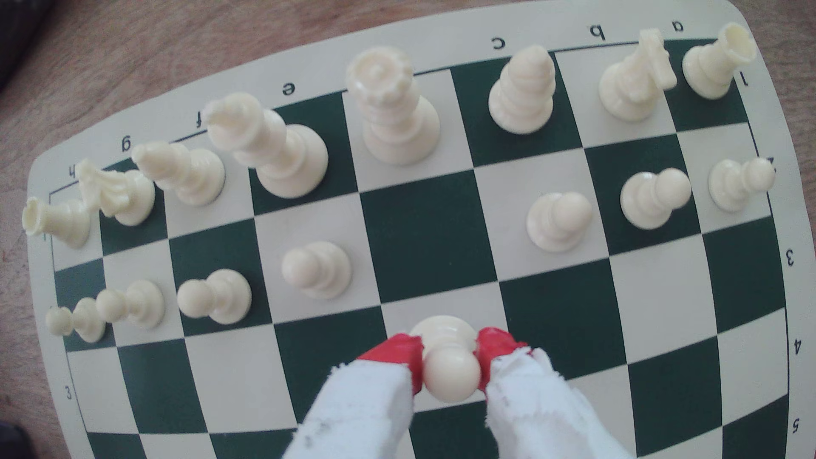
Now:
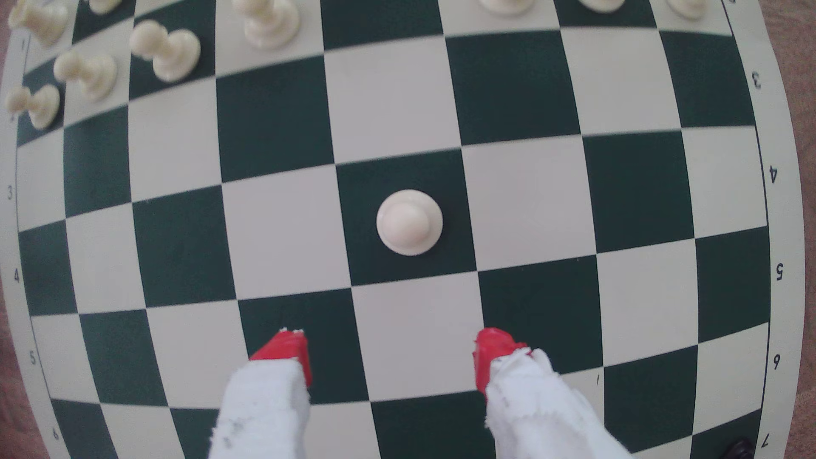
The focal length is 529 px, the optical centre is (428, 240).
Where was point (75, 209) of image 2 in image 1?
[149, 431]
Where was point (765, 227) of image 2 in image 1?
[786, 398]
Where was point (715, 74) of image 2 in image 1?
[753, 271]
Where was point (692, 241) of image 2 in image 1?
[720, 432]
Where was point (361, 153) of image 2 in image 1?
[429, 408]
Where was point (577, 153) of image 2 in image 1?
[624, 385]
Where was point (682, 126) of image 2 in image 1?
[719, 335]
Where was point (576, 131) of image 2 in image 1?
[624, 365]
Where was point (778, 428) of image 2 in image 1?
out of view
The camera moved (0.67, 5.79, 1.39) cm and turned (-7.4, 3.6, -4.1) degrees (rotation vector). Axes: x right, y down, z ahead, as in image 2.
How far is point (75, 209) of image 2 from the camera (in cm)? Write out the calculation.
Match in image 1: (149, 431)
Lens distortion: too large to triangulate
Estimated depth ≈ 15.2 cm
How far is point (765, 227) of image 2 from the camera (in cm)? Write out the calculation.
Match in image 1: (786, 398)
Lens distortion: too large to triangulate
Estimated depth ≈ 15.4 cm
